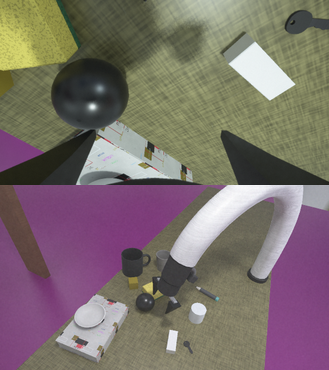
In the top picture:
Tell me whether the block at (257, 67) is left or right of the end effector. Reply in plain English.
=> Relative to the end effector, the block at (257, 67) falls on the right.
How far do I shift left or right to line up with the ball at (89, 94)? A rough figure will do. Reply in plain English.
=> To be in line with the ball at (89, 94), the fingertips should slide 5 centimetres to the left.
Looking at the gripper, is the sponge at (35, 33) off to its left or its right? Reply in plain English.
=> The lateral correction needed for the sponge at (35, 33) is to the left.
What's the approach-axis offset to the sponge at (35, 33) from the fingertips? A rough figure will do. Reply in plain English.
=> The gripper's remaining advance to be level with the sponge at (35, 33) is 5 centimetres.
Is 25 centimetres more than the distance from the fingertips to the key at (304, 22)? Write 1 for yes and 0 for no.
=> 1
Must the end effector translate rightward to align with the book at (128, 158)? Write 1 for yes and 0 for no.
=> 0
